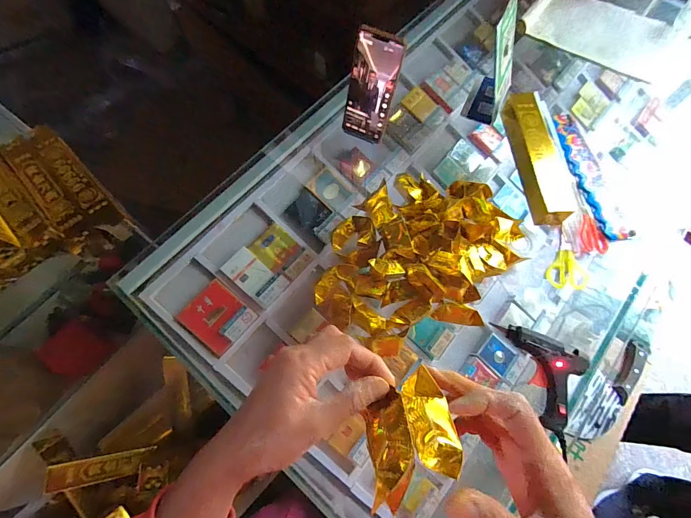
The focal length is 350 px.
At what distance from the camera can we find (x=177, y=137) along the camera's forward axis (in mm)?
1661

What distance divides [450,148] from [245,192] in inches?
16.16

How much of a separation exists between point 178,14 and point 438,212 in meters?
1.53

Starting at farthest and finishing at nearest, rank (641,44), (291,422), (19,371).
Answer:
(641,44), (19,371), (291,422)

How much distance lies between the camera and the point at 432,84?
0.68 m

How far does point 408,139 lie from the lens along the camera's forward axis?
64.7 cm

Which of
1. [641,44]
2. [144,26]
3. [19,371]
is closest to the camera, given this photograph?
[19,371]

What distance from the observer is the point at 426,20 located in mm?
714

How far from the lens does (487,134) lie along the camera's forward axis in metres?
0.72

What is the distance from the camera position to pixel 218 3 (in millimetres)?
1348

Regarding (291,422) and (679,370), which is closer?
(291,422)

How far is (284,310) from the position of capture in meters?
0.57

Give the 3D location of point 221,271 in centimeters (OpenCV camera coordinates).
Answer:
(-19.3, 1.9, 54.3)

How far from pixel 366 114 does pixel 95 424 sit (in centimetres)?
82.3

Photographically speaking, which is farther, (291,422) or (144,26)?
(144,26)

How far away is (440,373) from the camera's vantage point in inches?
10.50

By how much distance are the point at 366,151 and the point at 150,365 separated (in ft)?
2.21

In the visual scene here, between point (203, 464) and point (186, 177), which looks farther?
point (186, 177)

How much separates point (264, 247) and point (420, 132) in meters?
0.36

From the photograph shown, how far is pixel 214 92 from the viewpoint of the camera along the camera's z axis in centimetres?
159.3

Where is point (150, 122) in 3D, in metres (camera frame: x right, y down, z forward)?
(-0.911, -0.640, 1.622)

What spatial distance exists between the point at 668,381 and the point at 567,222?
114.2cm

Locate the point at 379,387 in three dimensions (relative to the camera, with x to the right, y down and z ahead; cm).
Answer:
(2.5, 9.4, 25.3)
